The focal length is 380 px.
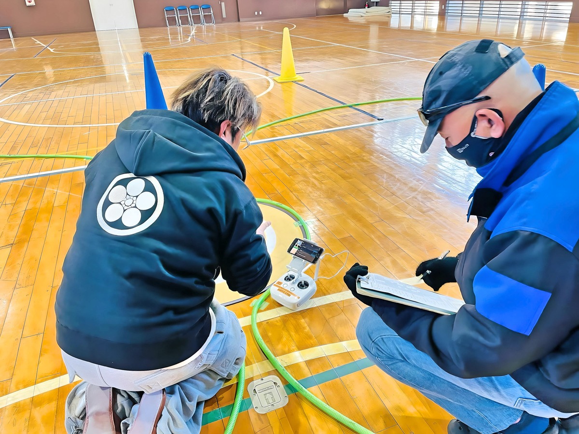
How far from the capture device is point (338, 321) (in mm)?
2096

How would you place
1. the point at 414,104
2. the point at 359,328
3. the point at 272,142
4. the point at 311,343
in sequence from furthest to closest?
1. the point at 414,104
2. the point at 272,142
3. the point at 311,343
4. the point at 359,328

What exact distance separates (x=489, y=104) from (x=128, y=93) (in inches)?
275

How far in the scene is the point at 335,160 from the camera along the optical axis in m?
3.95

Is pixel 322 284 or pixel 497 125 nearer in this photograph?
pixel 497 125

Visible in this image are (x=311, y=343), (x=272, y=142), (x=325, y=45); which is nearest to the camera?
(x=311, y=343)

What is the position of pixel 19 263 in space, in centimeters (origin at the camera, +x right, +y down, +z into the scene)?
(-189, 32, 264)

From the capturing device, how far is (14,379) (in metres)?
1.85

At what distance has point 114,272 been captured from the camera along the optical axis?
3.60ft

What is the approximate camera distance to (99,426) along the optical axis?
4.72 ft

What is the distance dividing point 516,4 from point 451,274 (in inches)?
715

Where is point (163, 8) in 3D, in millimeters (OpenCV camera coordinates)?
(-5826, -9673, 17469)

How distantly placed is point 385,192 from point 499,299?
2.49 m

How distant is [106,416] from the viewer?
1.44 meters

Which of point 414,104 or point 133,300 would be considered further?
point 414,104

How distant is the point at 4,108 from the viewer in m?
6.24

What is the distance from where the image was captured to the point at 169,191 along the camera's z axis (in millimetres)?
1112

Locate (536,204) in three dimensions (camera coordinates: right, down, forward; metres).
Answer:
(0.58, -0.03, 0.88)

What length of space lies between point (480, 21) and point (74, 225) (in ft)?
55.8

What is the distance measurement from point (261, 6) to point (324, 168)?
18.7m

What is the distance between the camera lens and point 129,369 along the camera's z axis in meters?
1.22

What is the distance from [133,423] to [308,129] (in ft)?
13.1

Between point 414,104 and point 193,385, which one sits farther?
point 414,104
